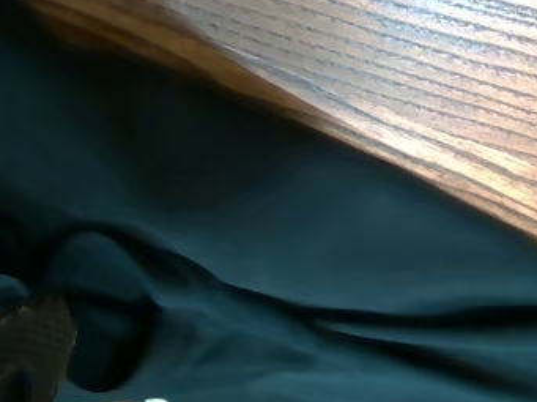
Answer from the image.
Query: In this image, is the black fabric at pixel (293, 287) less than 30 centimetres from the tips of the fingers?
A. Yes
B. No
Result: A
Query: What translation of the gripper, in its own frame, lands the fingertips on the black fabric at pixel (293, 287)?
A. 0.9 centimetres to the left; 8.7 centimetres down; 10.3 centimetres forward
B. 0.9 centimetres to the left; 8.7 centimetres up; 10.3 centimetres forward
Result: A
